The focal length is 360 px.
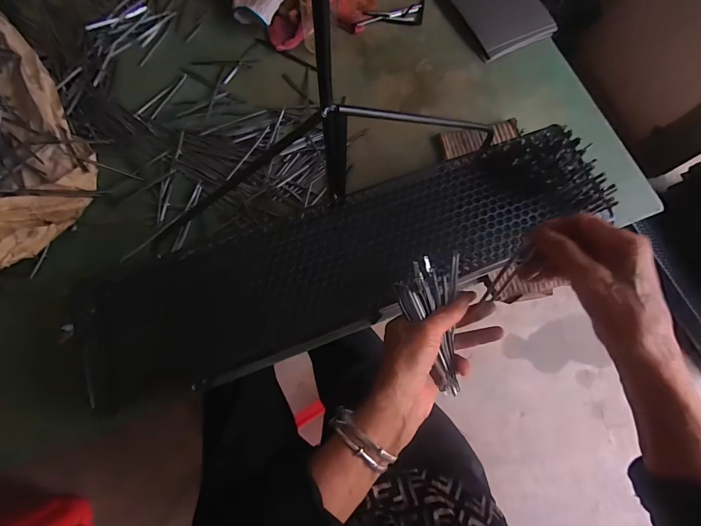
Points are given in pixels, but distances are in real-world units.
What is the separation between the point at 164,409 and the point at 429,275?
2.666 feet

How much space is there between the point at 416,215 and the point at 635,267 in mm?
212

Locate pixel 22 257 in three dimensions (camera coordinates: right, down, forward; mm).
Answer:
(-404, -7, 440)

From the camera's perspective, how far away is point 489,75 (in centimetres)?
59.0

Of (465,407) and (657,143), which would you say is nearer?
(465,407)

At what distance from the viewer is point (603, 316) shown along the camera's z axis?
0.289 meters

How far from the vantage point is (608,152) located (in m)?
0.561

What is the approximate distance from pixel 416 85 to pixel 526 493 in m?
1.034

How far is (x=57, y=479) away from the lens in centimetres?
88.8

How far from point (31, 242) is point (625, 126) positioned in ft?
5.724

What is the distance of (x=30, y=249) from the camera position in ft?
1.457

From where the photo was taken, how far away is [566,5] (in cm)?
125.2

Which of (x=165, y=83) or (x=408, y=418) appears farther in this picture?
(x=165, y=83)

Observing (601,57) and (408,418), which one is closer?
(408,418)

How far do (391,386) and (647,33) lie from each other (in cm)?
155.4

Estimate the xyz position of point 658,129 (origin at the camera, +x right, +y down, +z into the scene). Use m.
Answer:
(1.076, -0.465, 1.247)

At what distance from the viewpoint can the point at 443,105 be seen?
57.5cm

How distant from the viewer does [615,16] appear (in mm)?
1206

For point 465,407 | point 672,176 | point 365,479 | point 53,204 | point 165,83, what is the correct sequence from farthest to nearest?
1. point 672,176
2. point 465,407
3. point 165,83
4. point 53,204
5. point 365,479

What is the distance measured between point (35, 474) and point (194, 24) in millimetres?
1060

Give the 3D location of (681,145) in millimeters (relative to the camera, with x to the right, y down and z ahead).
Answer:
(1123, -399, 1212)

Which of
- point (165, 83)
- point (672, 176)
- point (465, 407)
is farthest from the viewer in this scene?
point (672, 176)

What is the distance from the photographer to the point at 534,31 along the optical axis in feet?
2.043
